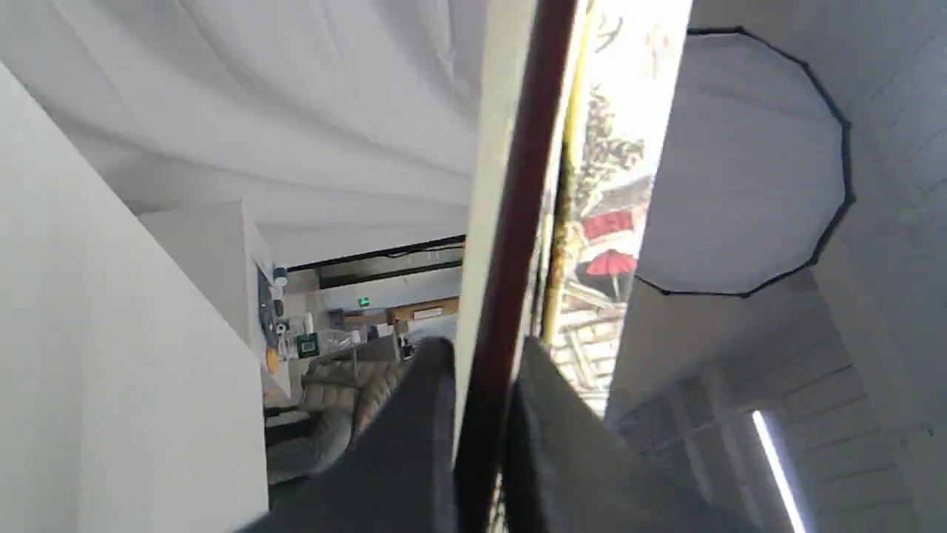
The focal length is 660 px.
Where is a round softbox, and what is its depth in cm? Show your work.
Position in the image: (751, 200)
Edge pixels: (731, 294), (784, 53)
Apparent span = √((784 − 731)² + (294 − 53)²) = 247 px
Physical span ≈ 80.2 cm
Distance = focal length × physical span / apparent span = 660 × 80.2 / 247 = 214.3 cm
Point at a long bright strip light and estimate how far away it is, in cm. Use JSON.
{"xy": [757, 415], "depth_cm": 470.1}
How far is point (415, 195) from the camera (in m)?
2.280
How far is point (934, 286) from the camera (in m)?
3.456
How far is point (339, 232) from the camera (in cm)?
237.0
